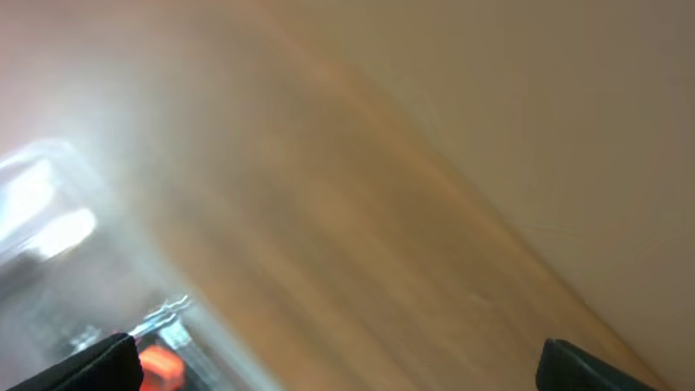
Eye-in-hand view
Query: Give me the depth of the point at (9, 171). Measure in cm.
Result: The camera is 35.5 centimetres from the point at (9, 171).
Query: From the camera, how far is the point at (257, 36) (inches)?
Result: Approximately 20.0 inches.
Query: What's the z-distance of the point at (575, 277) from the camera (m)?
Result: It's about 0.500 metres away.
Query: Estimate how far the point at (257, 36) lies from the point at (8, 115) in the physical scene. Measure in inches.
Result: roughly 10.8 inches
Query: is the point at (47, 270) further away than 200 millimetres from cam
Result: Yes
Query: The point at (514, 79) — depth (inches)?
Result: Roughly 15.9 inches.
